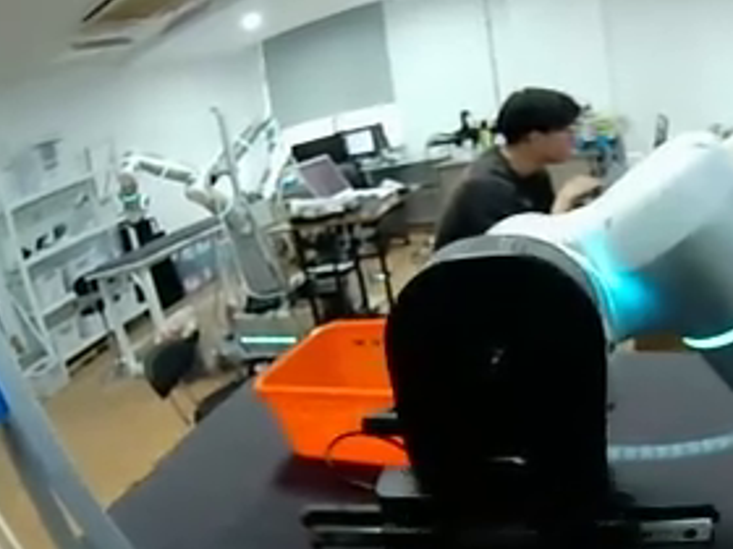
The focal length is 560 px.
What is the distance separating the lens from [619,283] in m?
0.275

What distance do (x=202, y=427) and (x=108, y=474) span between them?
198.5 cm

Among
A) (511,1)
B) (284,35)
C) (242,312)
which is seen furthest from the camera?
(284,35)

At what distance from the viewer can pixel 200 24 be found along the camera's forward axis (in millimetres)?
4578

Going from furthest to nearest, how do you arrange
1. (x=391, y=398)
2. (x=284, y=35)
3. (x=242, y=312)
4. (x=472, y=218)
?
1. (x=284, y=35)
2. (x=242, y=312)
3. (x=472, y=218)
4. (x=391, y=398)

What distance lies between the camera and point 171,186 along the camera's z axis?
5.303 meters

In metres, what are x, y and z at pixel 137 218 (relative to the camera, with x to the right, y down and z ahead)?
(-1.322, -0.387, 3.022)

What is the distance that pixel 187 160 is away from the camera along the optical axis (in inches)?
217.07

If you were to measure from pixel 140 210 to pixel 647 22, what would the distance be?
168.10 inches

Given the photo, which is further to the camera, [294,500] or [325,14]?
[325,14]

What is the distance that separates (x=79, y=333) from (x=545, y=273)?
4.778 meters

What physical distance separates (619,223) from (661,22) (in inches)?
200.82

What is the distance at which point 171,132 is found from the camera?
5.366 m

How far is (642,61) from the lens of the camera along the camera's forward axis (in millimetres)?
4336

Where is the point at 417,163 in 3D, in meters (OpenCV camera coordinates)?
(0.448, -1.082, 5.322)

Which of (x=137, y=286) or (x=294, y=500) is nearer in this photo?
(x=294, y=500)

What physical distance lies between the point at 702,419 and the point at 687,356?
0.139 meters

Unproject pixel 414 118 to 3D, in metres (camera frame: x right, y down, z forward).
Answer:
(0.421, -1.614, 5.587)

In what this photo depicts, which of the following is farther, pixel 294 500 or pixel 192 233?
pixel 192 233

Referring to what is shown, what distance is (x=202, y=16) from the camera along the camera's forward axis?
4.246 metres

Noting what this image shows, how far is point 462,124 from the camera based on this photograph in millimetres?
4474

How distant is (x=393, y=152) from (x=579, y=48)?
2109mm

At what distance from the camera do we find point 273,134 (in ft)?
11.756
